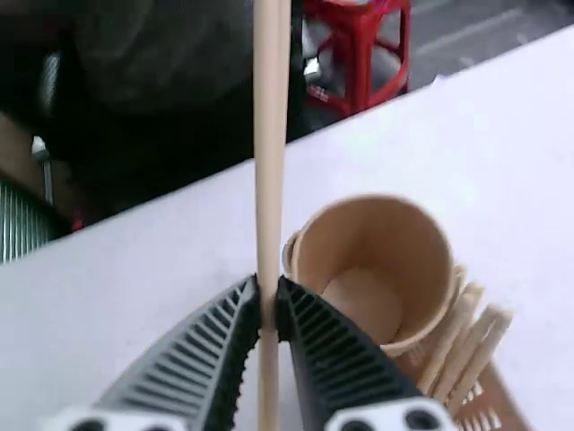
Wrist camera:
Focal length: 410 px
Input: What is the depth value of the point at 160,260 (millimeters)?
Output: Approximately 425 mm
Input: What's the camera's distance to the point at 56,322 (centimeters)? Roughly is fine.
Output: Approximately 41 cm
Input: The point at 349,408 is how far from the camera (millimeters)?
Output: Approximately 84 mm
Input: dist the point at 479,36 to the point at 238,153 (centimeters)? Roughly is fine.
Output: Approximately 139 cm
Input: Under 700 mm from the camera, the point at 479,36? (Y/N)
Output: N
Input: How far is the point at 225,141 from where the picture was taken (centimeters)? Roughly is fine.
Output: Approximately 67 cm
